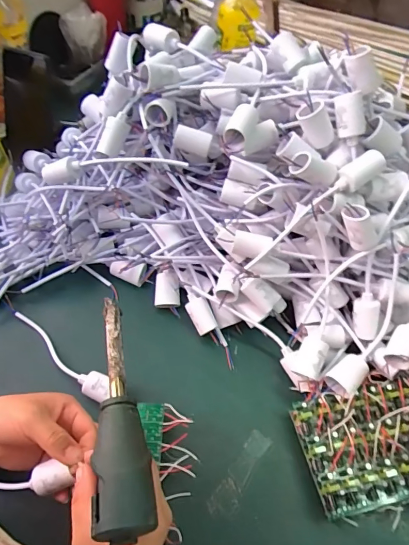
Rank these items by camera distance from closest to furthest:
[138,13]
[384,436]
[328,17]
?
[384,436]
[138,13]
[328,17]

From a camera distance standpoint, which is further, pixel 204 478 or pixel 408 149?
pixel 408 149

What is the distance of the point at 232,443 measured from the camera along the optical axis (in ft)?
1.461

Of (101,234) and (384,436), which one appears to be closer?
(384,436)

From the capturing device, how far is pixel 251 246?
45.6cm

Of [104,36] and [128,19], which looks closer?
[104,36]

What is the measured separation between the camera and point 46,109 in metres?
0.897

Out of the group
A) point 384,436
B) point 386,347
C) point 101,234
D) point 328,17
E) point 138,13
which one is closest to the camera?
point 384,436

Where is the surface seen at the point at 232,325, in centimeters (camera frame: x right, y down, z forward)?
(3.6, 7.0, 52.0)

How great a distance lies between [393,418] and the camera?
42.9cm

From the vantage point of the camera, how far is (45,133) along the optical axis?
1.000 m

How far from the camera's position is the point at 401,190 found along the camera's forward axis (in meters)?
0.450

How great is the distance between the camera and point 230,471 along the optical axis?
0.427 meters

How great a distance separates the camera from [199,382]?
0.480 meters

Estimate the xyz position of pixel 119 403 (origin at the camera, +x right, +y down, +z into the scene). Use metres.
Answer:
(-0.062, 0.095, 0.285)

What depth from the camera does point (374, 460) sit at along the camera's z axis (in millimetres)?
410

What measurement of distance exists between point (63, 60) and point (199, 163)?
20.44 inches

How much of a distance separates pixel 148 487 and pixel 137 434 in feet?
0.114

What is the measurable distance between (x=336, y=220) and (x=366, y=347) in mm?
151

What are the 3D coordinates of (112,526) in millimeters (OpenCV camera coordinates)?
(-56, 155, 238)

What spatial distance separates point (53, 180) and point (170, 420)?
1.078 ft

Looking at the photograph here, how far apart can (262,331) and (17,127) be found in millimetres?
883

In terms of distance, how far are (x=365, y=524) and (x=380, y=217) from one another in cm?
32.5
